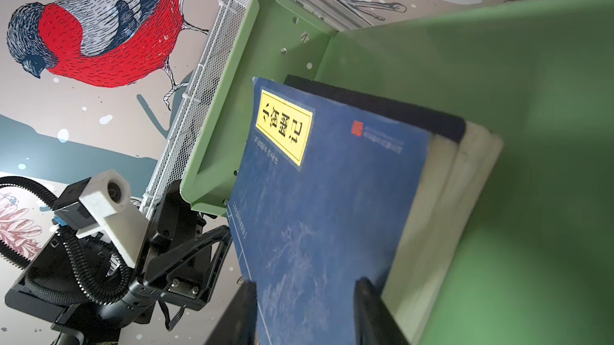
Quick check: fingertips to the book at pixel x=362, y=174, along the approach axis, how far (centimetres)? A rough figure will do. Around 3 centimeters.
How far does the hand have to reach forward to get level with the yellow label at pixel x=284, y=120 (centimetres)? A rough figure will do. Around 11 centimeters.
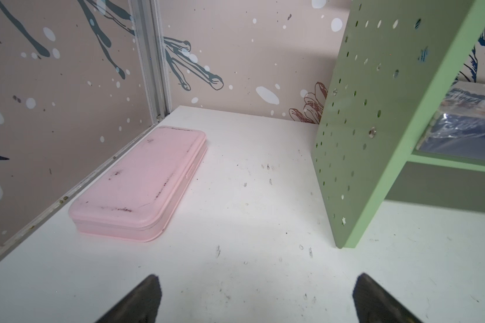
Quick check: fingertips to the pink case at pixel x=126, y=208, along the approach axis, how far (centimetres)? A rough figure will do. Around 10 centimeters.
